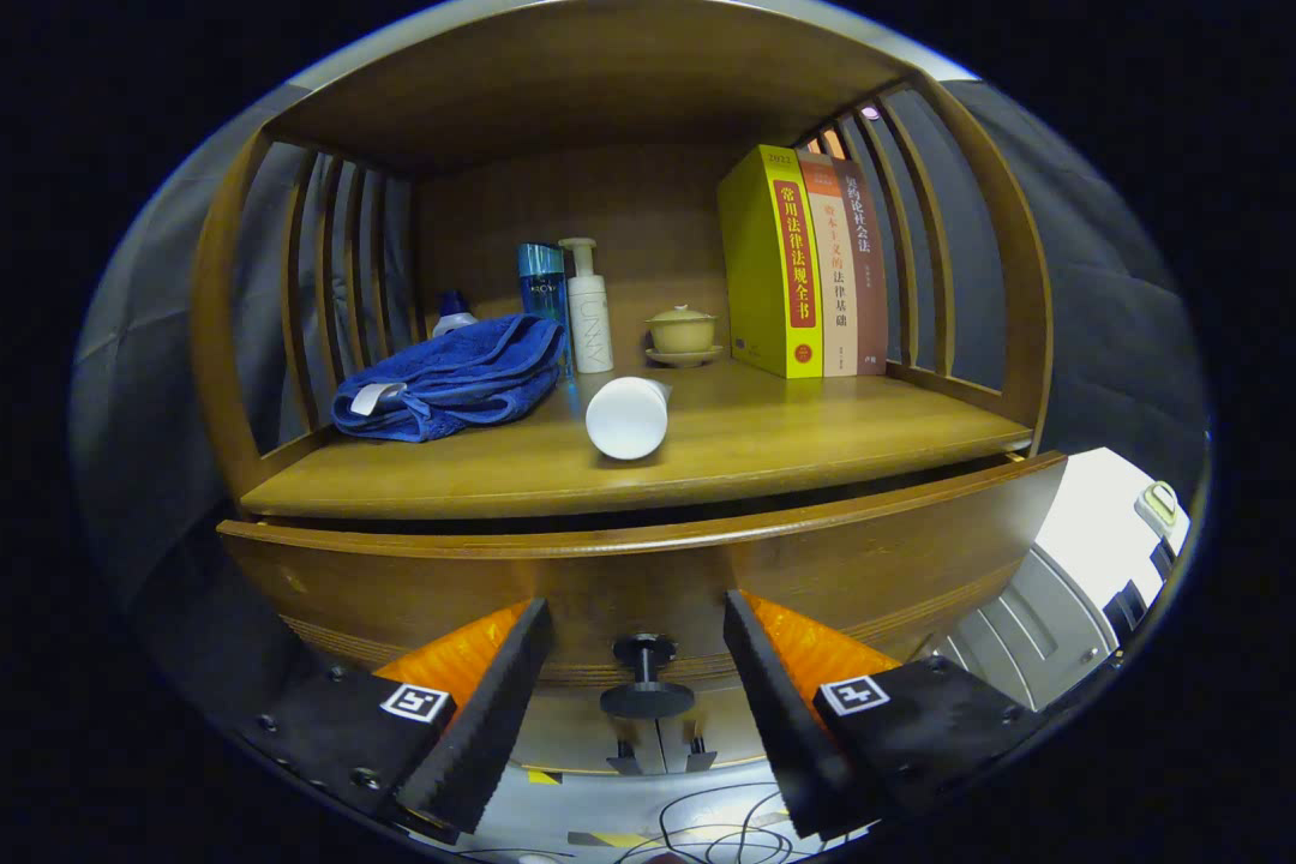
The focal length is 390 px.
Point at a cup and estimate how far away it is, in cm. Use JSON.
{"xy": [629, 406], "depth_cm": 18.1}
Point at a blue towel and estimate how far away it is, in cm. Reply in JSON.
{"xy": [479, 373], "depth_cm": 25.9}
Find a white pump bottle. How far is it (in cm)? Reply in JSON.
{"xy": [586, 286], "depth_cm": 41.7}
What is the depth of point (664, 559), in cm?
12.2
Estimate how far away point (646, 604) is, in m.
0.127
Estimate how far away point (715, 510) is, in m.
0.168
